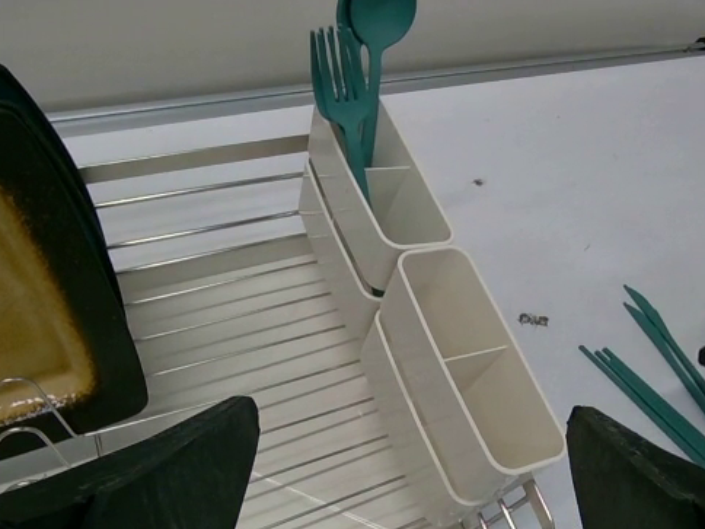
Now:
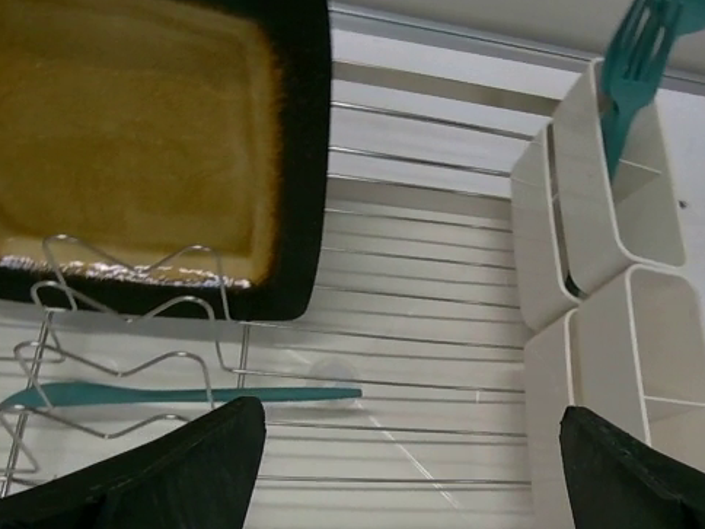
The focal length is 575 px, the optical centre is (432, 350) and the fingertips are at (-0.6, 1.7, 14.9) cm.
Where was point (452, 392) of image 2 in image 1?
[318, 422]
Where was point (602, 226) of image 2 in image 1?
[369, 230]
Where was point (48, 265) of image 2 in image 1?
out of view
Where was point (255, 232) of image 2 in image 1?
[65, 346]
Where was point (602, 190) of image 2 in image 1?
[358, 199]
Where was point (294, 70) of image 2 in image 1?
[24, 192]
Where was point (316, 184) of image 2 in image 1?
[100, 284]
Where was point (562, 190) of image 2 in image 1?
[334, 210]
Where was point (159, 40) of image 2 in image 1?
out of view
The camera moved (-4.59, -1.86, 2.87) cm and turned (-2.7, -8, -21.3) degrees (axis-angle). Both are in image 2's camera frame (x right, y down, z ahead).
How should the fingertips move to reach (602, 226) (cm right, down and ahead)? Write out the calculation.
Same point in image 1: (369, 230)
Lens distortion: small
With the camera's turn undone = (369, 230) rotated by (2.7, 8, 21.3) degrees = (501, 202)
Disparity in x = 501 − 602 = -101 px
Pixels from centre = 501 − 432 = 69 px
Depth = (focal length × move right − pixels from centre × move ahead) / disparity = (575 × (-4.59) − 69 × 2.87) / (-101) = (-2639.25 − 198.03) / (-101) = -2837.28 / (-101) = 28.1 cm
Right of the camera = (x − centre x) × depth / focal length = (602 − 432) × 28.1 / 575 = 8.3 cm
Down from the camera = (y − centre y) × depth / focal length = (226 − 350) × 28.1 / 575 = -6.1 cm
Offset = (right, down, depth) − fingertips = (8.3, -6.1, 28.1) − (-0.6, 1.7, 14.9) = (8.9, -7.8, 13.2) cm
Is that point where the fingertips would close? no
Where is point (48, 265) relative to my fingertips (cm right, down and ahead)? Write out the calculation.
Same point in image 1: out of view, so can't triangulate
Depth by eye ≈ 29.8 cm
Right of the camera ≈ -20.2 cm
Down from the camera ≈ -4.4 cm
Offset = (right, down, depth) − fingertips = (-20.2, -4.4, 29.8) − (-0.6, 1.7, 14.9) = (-19.6, -6.1, 14.9) cm
Is that point where the fingertips would close? no
